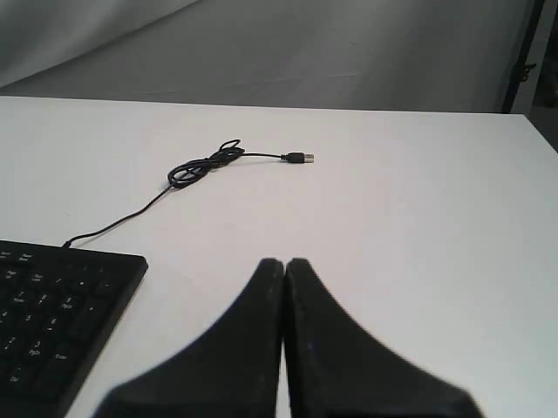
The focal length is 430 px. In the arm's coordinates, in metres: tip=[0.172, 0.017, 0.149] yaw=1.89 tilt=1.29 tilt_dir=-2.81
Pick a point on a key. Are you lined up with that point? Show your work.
Key: at (90, 317)
Where the gripper would land if lowered straight down: below the image
Error right in the image ≈ -0.136 m
Error up in the image ≈ 0.118 m
Image right, in the arm's axes = (cos(yaw), sin(yaw)) = (cos(1.89), sin(1.89)) = (-0.314, 0.949)
Image up, in the arm's axes = (-sin(yaw), cos(yaw)) = (-0.949, -0.314)
Move = error right * image right + error up * image up = -0.136 * (-0.314, 0.949) + 0.118 * (-0.949, -0.314) = (-0.069, -0.166) m
New position = tip + move = (0.172, 0.017) + (-0.069, -0.166) = (0.103, -0.149) m
Distance to move = sqrt((-0.069)^2 + (-0.166)^2) = 0.180 m
Lined up (within 0.02 m)? 0.180 >= 0.02, so no
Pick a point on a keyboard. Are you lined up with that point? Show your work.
Keyboard: at (64, 296)
Where the gripper would land if lowered straight down: below the image
Error right in the image ≈ -0.161 m
Error up in the image ≈ 0.137 m
Image right, in the arm's axes = (cos(yaw), sin(yaw)) = (cos(1.89), sin(1.89)) = (-0.314, 0.949)
Image up, in the arm's axes = (-sin(yaw), cos(yaw)) = (-0.949, -0.314)
Move = error right * image right + error up * image up = -0.161 * (-0.314, 0.949) + 0.137 * (-0.949, -0.314) = (-0.079, -0.196) m
New position = tip + move = (0.172, 0.017) + (-0.079, -0.196) = (0.093, -0.179) m
Distance to move = sqrt((-0.079)^2 + (-0.196)^2) = 0.211 m
Lined up (within 0.02 m)? 0.211 >= 0.02, so no
